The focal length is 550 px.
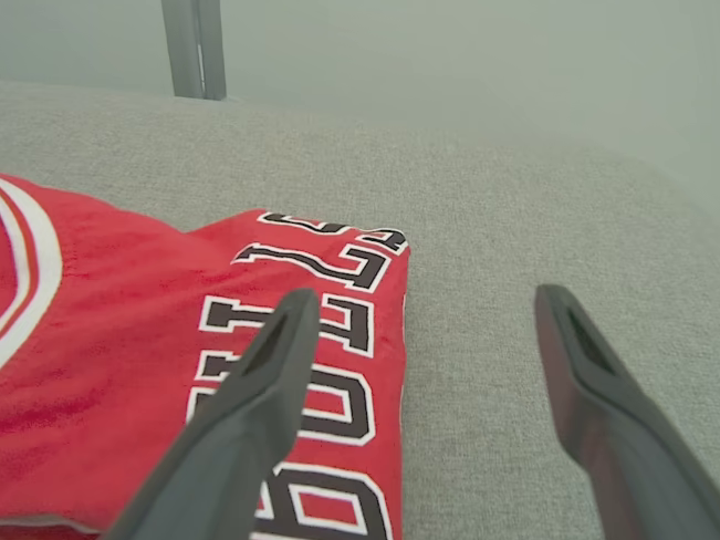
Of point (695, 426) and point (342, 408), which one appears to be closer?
point (342, 408)

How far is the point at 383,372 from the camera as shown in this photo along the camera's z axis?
7.77 inches

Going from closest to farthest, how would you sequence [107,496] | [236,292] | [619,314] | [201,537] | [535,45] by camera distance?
[201,537]
[107,496]
[236,292]
[619,314]
[535,45]

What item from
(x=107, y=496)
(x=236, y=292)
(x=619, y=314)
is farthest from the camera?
(x=619, y=314)

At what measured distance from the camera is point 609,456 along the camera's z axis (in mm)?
72

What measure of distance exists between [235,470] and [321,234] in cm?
17.2

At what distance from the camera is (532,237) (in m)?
0.34

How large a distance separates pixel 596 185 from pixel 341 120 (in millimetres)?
216

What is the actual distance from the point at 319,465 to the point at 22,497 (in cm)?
8.6

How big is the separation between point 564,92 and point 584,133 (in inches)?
2.92

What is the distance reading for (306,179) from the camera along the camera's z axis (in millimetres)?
360

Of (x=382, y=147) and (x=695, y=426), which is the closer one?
(x=695, y=426)

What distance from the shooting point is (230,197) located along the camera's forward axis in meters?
0.33

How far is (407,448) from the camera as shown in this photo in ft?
0.70

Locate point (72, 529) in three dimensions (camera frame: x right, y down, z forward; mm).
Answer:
(-91, 83, 182)

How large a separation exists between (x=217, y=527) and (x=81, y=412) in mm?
140

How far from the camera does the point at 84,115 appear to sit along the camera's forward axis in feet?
1.36

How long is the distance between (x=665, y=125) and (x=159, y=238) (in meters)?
0.79

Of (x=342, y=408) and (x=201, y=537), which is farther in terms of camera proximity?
(x=342, y=408)

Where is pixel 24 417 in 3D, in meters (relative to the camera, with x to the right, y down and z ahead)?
(-0.106, 0.047, 0.182)

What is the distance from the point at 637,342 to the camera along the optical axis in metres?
0.27

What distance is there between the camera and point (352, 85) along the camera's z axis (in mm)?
781

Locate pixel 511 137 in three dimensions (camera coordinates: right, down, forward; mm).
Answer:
(137, -118, 479)
